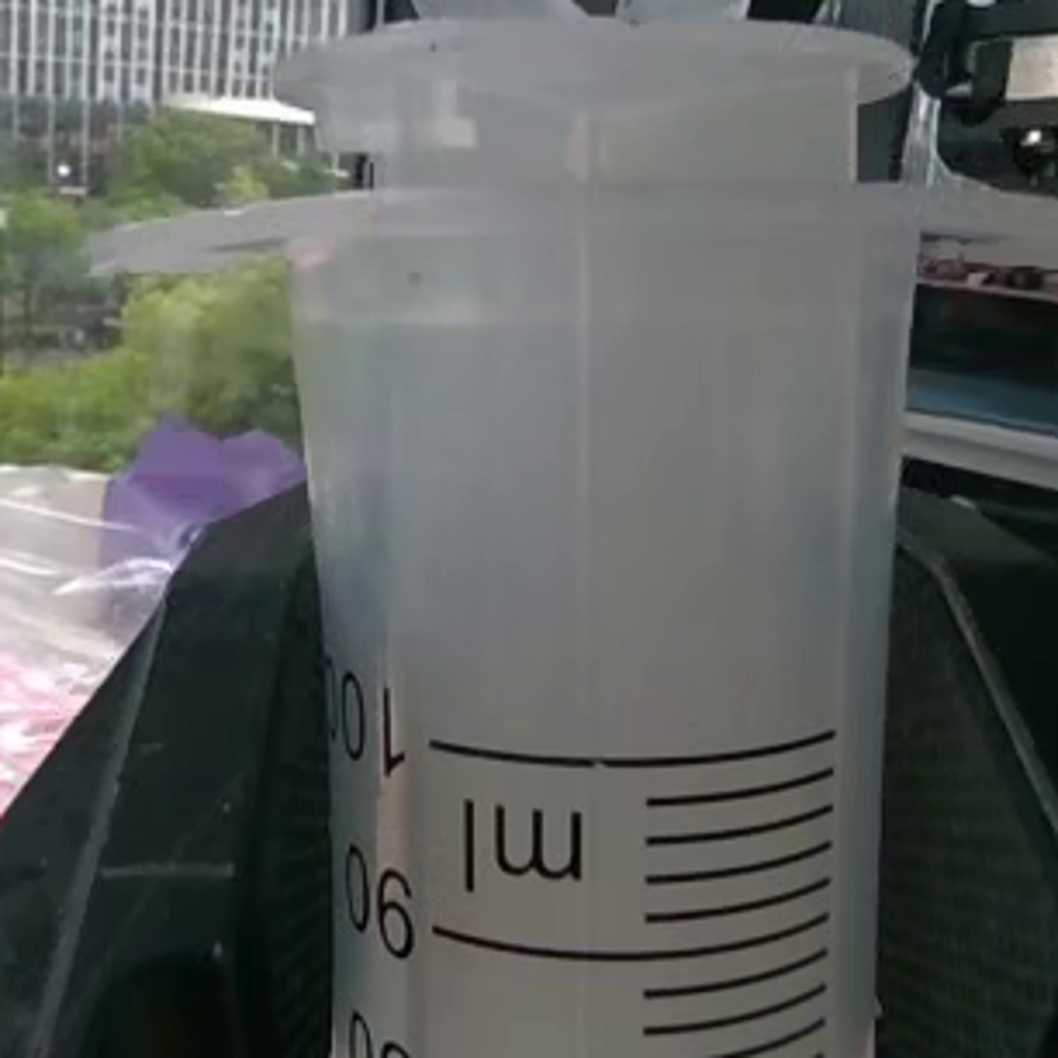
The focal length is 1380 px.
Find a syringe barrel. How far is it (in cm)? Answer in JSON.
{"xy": [603, 350], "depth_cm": 7.1}
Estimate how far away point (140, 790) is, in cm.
6.6
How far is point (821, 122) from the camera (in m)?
0.075
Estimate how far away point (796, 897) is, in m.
0.077
